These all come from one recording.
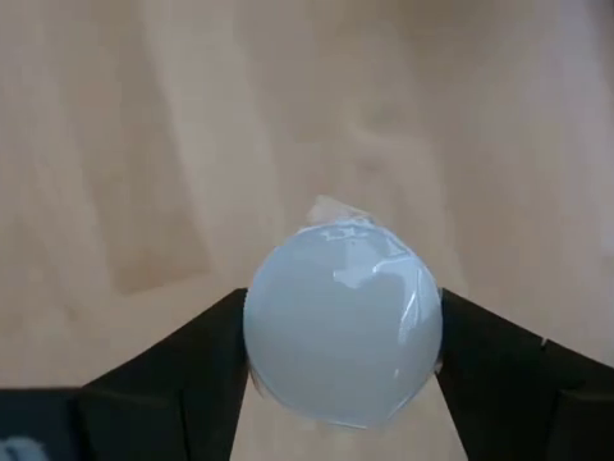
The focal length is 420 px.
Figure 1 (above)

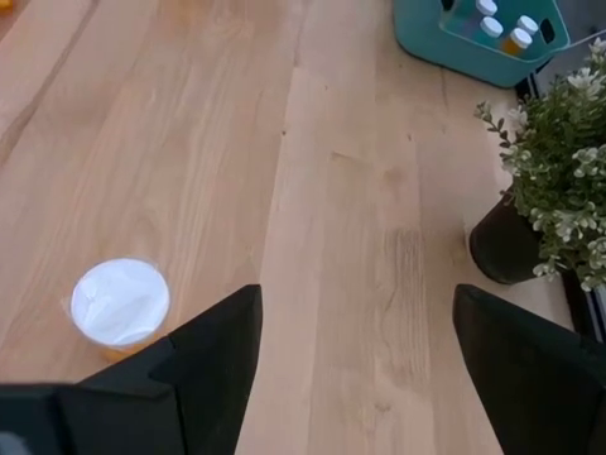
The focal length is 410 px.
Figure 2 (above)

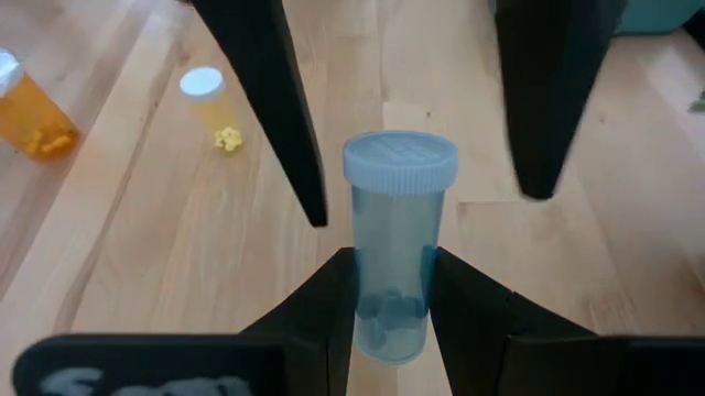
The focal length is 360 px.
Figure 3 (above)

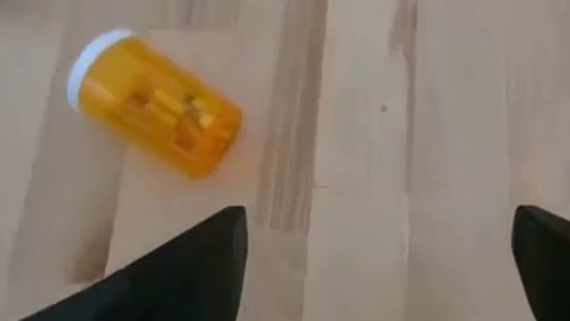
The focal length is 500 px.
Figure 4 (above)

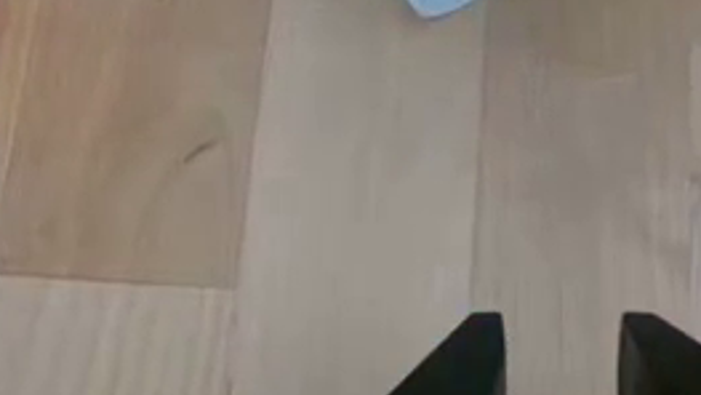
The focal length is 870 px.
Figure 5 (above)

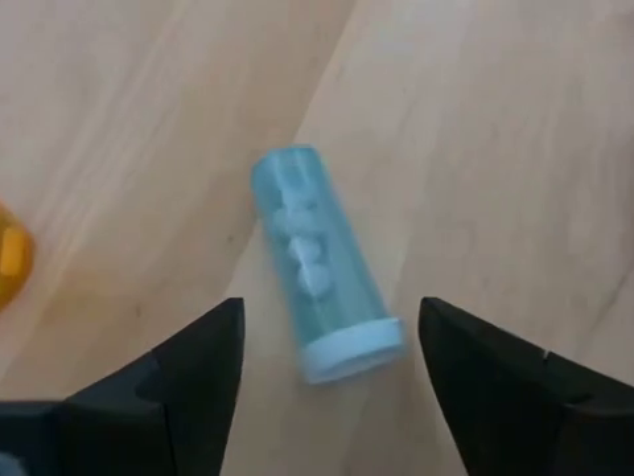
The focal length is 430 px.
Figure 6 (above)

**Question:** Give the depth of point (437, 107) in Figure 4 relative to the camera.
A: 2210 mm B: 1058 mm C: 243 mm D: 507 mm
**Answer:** C

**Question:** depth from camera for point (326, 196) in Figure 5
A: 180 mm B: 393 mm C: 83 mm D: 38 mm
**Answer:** A

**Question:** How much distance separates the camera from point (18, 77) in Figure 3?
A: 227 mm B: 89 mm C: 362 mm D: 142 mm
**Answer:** A

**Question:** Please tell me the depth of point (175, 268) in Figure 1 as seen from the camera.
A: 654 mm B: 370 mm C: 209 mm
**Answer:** C

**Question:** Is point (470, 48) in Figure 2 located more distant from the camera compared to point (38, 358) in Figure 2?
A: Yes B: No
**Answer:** A

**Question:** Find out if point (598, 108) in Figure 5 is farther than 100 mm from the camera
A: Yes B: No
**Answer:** A

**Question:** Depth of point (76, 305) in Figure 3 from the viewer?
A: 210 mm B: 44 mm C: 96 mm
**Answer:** A

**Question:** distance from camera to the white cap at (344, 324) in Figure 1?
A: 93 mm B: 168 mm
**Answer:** A

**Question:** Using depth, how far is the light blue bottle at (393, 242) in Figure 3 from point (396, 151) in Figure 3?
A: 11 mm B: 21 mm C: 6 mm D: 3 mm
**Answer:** B

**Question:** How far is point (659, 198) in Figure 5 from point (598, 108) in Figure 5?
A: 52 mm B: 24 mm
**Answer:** B

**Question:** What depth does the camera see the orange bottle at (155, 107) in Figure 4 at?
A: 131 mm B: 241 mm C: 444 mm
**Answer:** B

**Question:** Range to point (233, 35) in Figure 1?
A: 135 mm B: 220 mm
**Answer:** B

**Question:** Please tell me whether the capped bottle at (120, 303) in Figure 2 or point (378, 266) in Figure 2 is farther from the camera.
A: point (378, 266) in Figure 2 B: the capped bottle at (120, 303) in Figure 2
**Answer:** A

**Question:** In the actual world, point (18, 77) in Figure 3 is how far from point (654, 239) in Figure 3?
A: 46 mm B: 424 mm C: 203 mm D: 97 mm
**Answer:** B

